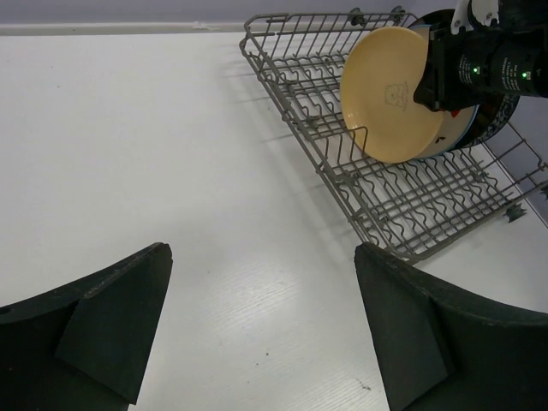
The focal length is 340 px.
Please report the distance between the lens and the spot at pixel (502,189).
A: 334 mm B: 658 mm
B: 658 mm
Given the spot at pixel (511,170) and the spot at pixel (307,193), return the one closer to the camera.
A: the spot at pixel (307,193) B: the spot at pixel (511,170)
A: the spot at pixel (307,193)
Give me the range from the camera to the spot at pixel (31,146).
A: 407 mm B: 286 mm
A: 407 mm
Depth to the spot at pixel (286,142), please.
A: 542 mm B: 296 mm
A: 542 mm
